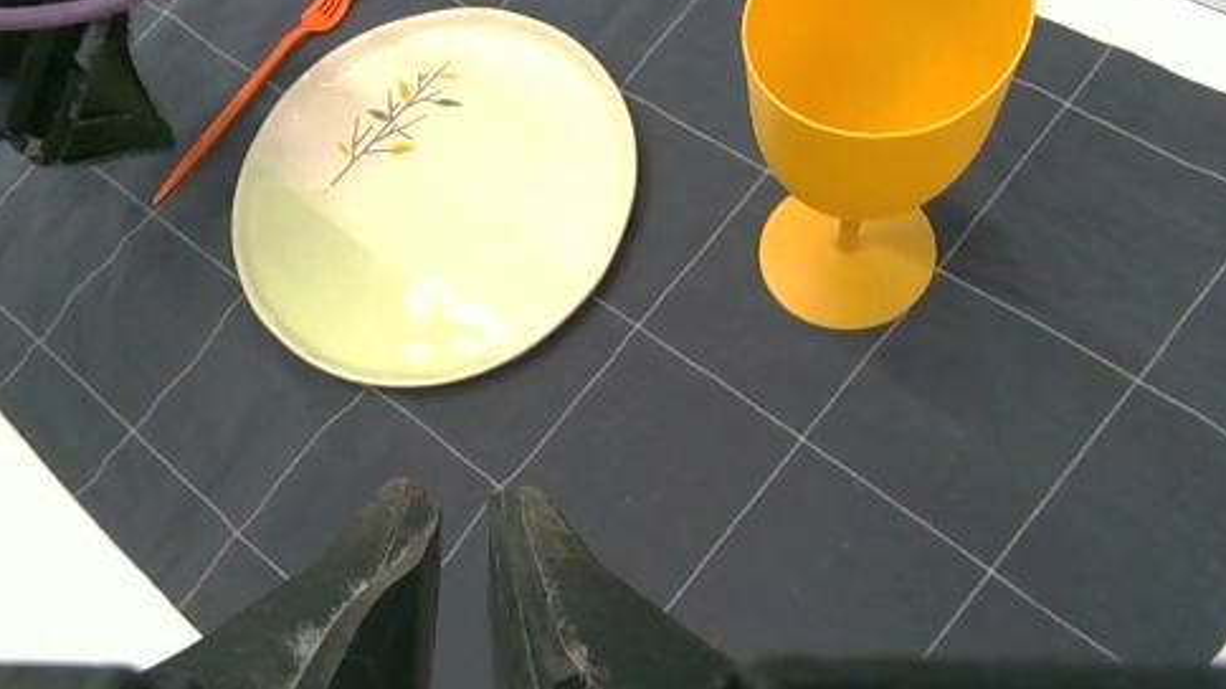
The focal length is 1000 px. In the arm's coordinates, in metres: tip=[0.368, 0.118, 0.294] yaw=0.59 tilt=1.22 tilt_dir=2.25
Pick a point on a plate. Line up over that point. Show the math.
Plate: at (436, 188)
Spot straight below the gripper: (650, 647)
Offset right in the image ≈ -0.093 m
Offset up in the image ≈ 0.225 m
Image right, in the arm's axes = (cos(yaw), sin(yaw)) = (cos(0.59), sin(0.59)) = (0.831, 0.556)
Image up, in the arm's axes = (-sin(yaw), cos(yaw)) = (-0.556, 0.831)
Move = offset right × image right + offset up × image up = -0.093 × (0.831, 0.556) + 0.225 × (-0.556, 0.831) = (-0.202, 0.135) m
Goal = tip + move = (0.368, 0.118) + (-0.202, 0.135) = (0.166, 0.253) m
Length of the move = √((-0.202)² + 0.135²) = 0.243 m
Lined up to begin with (within 0.02 m)? 0.243 ≥ 0.02, so no
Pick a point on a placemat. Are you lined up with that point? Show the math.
Placemat: at (1044, 467)
Spot straight below the gripper: (650, 647)
Offset right in the image ≈ 0.159 m
Offset up in the image ≈ 0.065 m
Image right, in the arm's axes = (cos(yaw), sin(yaw)) = (cos(0.59), sin(0.59)) = (0.831, 0.556)
Image up, in the arm's axes = (-sin(yaw), cos(yaw)) = (-0.556, 0.831)
Move = offset right × image right + offset up × image up = 0.159 × (0.831, 0.556) + 0.065 × (-0.556, 0.831) = (0.096, 0.142) m
Goal = tip + move = (0.368, 0.118) + (0.096, 0.142) = (0.464, 0.260) m
Length of the move = √(0.096² + 0.142²) = 0.171 m
Lined up (within 0.02 m)? 0.171 ≥ 0.02, so no
